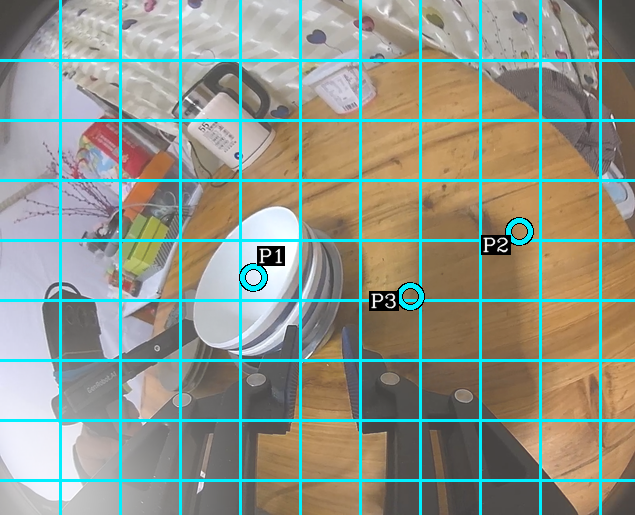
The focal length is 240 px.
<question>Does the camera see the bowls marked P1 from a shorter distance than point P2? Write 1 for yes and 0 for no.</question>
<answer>0</answer>
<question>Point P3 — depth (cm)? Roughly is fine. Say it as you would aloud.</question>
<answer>sixteen centimetres</answer>
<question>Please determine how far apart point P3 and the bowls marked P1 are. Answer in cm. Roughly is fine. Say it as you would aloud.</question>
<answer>twelve centimetres</answer>
